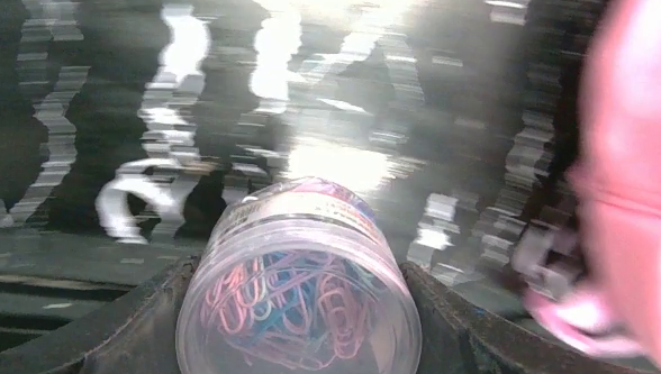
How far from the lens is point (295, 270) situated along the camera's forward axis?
121mm

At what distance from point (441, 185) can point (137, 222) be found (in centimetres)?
13.3

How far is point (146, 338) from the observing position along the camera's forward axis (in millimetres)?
96

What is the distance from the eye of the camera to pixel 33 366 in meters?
0.07

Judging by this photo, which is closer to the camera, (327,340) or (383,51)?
(327,340)

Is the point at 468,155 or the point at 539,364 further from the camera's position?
the point at 468,155

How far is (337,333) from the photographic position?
0.12 m

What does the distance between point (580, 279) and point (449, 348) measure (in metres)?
0.18

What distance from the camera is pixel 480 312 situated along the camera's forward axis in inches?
3.98

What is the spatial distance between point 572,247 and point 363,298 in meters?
0.19

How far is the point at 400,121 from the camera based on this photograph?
0.684 ft

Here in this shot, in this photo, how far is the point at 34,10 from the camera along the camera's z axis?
15.5cm

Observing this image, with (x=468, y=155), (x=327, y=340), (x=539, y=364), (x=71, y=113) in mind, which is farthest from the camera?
(x=468, y=155)

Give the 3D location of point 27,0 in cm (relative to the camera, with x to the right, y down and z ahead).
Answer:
(-9.7, -6.0, 15.3)

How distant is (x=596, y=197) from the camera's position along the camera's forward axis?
0.21m

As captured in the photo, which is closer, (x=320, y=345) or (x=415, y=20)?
(x=320, y=345)

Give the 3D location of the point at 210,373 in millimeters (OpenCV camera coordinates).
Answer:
(-30, 47, 119)

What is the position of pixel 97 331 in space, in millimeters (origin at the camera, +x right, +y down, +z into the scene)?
(-43, 27, 85)

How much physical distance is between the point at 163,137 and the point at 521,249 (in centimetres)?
18.3

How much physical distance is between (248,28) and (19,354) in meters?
0.14

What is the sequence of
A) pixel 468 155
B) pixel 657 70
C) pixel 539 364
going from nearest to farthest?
pixel 539 364, pixel 657 70, pixel 468 155

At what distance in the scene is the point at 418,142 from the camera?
0.704 feet

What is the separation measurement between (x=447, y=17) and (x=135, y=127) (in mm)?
129
